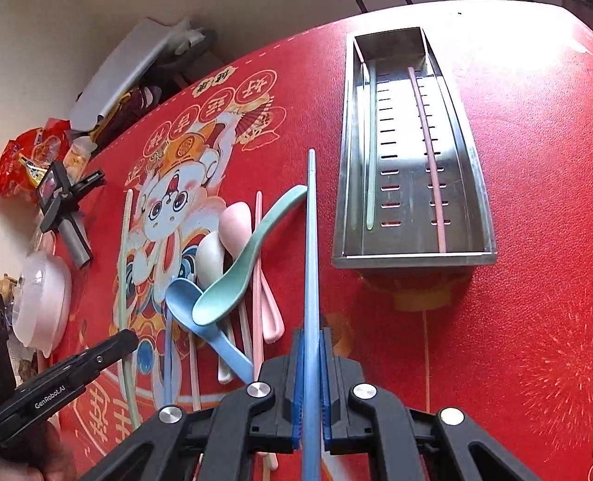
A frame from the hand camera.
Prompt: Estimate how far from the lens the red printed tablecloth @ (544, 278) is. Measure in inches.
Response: Approximately 5.4in.

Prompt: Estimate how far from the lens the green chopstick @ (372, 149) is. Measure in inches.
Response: Approximately 9.3in.

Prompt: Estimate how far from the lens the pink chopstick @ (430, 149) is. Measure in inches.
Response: Approximately 8.4in.

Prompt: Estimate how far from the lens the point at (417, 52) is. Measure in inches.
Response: Approximately 10.5in.

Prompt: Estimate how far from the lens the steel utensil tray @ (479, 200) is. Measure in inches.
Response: Approximately 5.6in.

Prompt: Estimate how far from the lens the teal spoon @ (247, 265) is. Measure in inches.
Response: Approximately 8.9in.

